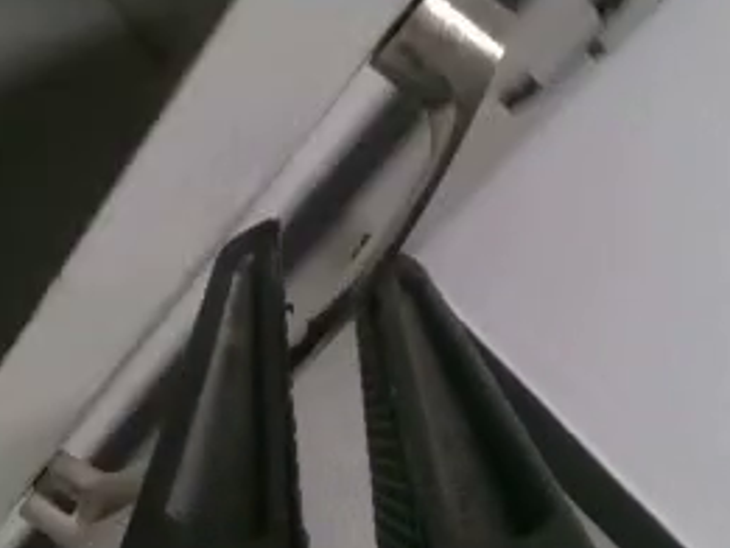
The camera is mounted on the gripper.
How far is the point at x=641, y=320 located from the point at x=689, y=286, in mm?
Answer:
66
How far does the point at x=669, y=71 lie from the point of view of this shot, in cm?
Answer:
103.9
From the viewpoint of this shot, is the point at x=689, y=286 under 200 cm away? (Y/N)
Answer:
Y
